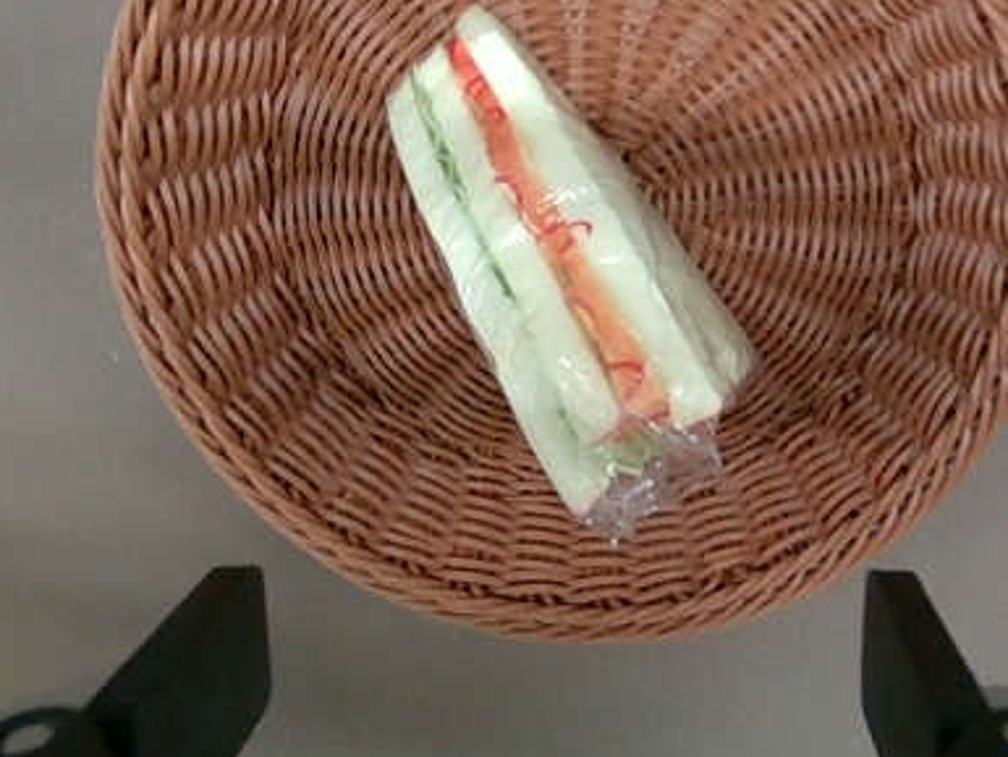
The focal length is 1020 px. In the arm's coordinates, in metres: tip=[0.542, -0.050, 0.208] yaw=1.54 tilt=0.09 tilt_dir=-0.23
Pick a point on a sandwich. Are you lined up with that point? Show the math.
Sandwich: pixel (558, 263)
Spot straight below the gripper: (602, 386)
Gap right in the picture ≈ -0.013 m
Gap up in the picture ≈ 0.025 m
Picture right, in the arm's axes = (cos(yaw), sin(yaw)) = (cos(1.54), sin(1.54)) = (0.031, 1.000)
Picture up, in the arm's axes = (-sin(yaw), cos(yaw)) = (-1.000, 0.031)
Move = gap right × picture right + gap up × picture up = -0.013 × (0.031, 1.000) + 0.025 × (-1.000, 0.031) = (-0.025, -0.012) m
Target = tip + move = (0.542, -0.050) + (-0.025, -0.012) = (0.517, -0.062) m
Length of the move = √((-0.025)² + (-0.012)²) = 0.028 m
Lined up (within 0.02 m)? 0.028 ≥ 0.02, so no
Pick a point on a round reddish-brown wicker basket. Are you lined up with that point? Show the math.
Round reddish-brown wicker basket: pixel (904, 11)
Spot straight below the gripper: (602, 386)
Gap right in the picture ≈ 0.089 m
Gap up in the picture ≈ 0.087 m
Picture right, in the arm's axes = (cos(yaw), sin(yaw)) = (cos(1.54), sin(1.54)) = (0.031, 1.000)
Picture up, in the arm's axes = (-sin(yaw), cos(yaw)) = (-1.000, 0.031)
Move = gap right × picture right + gap up × picture up = 0.089 × (0.031, 1.000) + 0.087 × (-1.000, 0.031) = (-0.084, 0.092) m
Target = tip + move = (0.542, -0.050) + (-0.084, 0.092) = (0.458, 0.042) m
Length of the move = √((-0.084)² + 0.092²) = 0.125 m
Lined up (within 0.02 m)? 0.125 ≥ 0.02, so no
